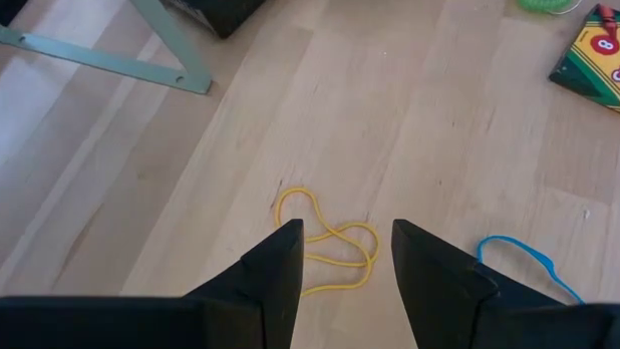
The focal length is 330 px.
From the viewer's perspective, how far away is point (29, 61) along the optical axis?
29.9cm

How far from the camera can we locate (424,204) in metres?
0.22

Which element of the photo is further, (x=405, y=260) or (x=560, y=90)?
(x=560, y=90)

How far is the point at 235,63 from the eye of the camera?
0.893ft

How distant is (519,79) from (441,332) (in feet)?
0.77

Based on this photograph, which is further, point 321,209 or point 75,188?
point 75,188

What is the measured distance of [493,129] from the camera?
0.744 ft

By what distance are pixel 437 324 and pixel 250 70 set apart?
24.2 cm

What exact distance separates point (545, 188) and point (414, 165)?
8.5cm

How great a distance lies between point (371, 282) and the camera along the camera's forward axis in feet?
0.67

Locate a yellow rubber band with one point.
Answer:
(329, 244)

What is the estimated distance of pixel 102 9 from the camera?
0.31 meters

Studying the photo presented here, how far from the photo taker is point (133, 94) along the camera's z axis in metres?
0.27

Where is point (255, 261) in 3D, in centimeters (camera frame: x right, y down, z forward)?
(-1.2, 2.0, 7.3)

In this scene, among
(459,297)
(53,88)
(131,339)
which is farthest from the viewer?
(53,88)

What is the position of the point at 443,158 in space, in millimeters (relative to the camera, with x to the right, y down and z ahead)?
(94, -11, 224)

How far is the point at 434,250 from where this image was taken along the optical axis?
80 millimetres

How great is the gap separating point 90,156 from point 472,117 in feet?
0.96
